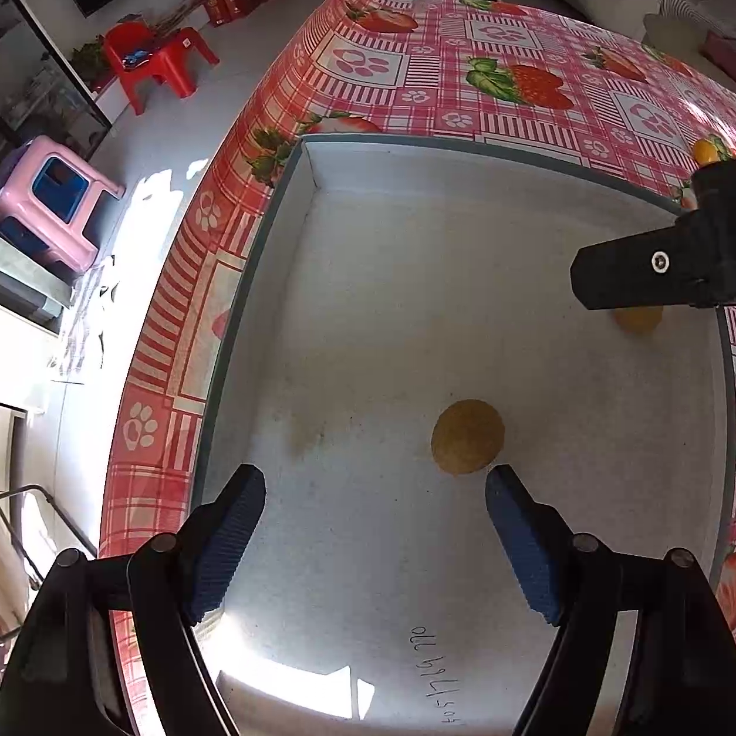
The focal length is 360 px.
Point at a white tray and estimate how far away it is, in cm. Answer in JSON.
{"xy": [405, 284], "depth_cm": 15.2}
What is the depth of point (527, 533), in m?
0.08
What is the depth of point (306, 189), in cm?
15.8
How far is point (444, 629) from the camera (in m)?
0.11
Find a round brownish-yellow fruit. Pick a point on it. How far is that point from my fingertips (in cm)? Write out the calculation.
Where the fingertips would meet: pixel (373, 467), depth ~ 13.1 cm
Round brownish-yellow fruit: pixel (466, 440), depth ~ 11.3 cm
Forward = object depth - fingertip depth = 11.3 - 13.1 = -1.8 cm
Right of the fingertips ~ 3.0 cm
Down from the fingertips ~ -1.3 cm
Total distance = sqrt(forward**2 + right**2 + down**2) = sqrt((-1.8)**2 + 3.0**2 + (-1.3)**2) = 3.7 cm
